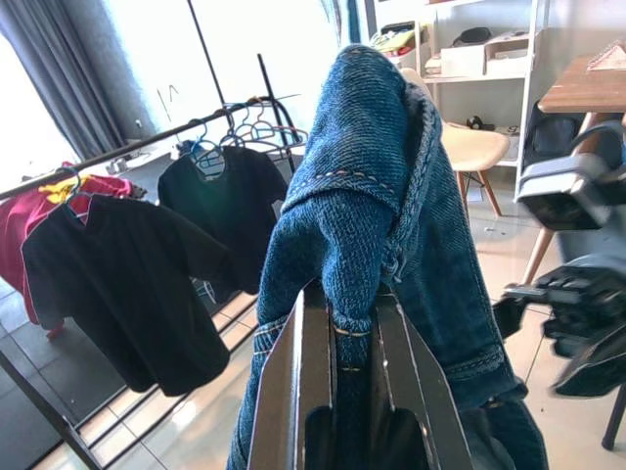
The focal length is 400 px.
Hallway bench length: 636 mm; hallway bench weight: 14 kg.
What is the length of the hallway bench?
636 mm
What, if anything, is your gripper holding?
It is holding a piece of blue denim clothing between its jaws.
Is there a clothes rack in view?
Yes, there is
Tell me the distance between the camera and the spot at pixel column 368, row 368. Answer in cm.
7.8
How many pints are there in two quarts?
Four pints
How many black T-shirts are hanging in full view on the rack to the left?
Two
what depth is the denim seen at column 372, row 216 at
Answer in cm.
8.8
depth from camera for the spot at pixel column 228, row 159
Answer in cm.
103.9
Q: distance between the denim seen at column 372, row 216 and the spot at pixel column 368, row 368? Answer in cm.
3.2
